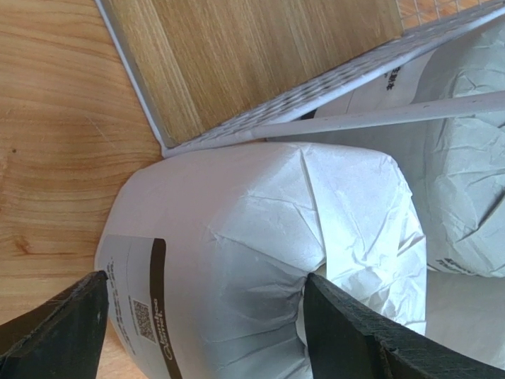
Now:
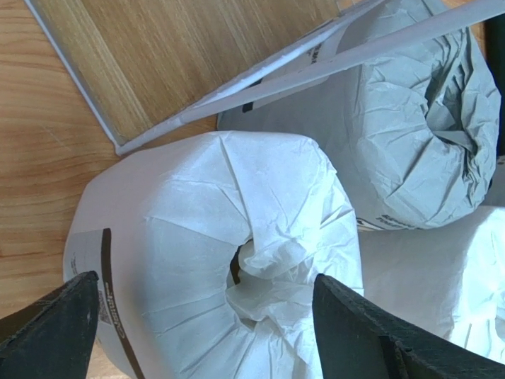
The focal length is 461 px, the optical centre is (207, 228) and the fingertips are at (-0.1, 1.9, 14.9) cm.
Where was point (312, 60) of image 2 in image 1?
[389, 83]
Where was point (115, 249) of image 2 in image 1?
[171, 264]
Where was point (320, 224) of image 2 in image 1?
[396, 251]
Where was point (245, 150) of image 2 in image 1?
[325, 166]
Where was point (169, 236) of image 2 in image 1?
[240, 260]
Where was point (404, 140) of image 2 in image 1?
[484, 183]
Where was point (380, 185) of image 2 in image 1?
[452, 228]
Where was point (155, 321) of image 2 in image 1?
[218, 353]
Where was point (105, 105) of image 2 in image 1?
[157, 103]
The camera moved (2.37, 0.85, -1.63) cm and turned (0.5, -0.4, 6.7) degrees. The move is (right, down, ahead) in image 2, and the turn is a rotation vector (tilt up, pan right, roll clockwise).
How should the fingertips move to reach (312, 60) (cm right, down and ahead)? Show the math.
In image 1: (389, 83)
Lens distortion: small
With the camera's turn undone = (389, 83) rotated by (-0.5, 0.4, -6.7) degrees = (374, 67)
Disparity in x = 374 - 312 = 62 px
Pixels from centre = 374 - 207 = 167 px
Depth = (focal length × move right - pixels from centre × move ahead) / disparity = (461 × 2.37 - 167 × (-1.63)) / 62 = (1092.57 - (-272.21)) / 62 = 1364.78 / 62 = 22.0 cm
Right of the camera = (x - centre x) × depth / focal length = (312 - 207) × 22.0 / 461 = 5.0 cm
Down from the camera = (y - centre y) × depth / focal length = (60 - 228) × 22.0 / 461 = -8.0 cm
From the fingertips = (right, down, depth) - fingertips = (5.0, -8.0, 22.0) - (-0.1, 1.9, 14.9) = (5.1, -9.9, 7.1) cm
Between the fingers? no
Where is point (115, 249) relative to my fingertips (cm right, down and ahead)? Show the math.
In image 1: (171, 264)
Lens distortion: small
With the camera's turn undone = (171, 264) rotated by (-0.5, 0.4, -6.7) degrees = (179, 272)
Disparity in x = 179 - 115 = 64 px
Pixels from centre = 179 - 207 = -28 px
Depth = (focal length × move right - pixels from centre × move ahead) / disparity = (461 × 2.37 - (-28) × (-1.63)) / 64 = (1092.57 - 45.64) / 64 = 1046.93 / 64 = 16.4 cm
Right of the camera = (x - centre x) × depth / focal length = (115 - 207) × 16.4 / 461 = -3.3 cm
Down from the camera = (y - centre y) × depth / focal length = (249 - 228) × 16.4 / 461 = 0.7 cm
From the fingertips = (right, down, depth) - fingertips = (-3.3, 0.7, 16.4) - (-0.1, 1.9, 14.9) = (-3.2, -1.2, 1.5) cm
Between the fingers? no
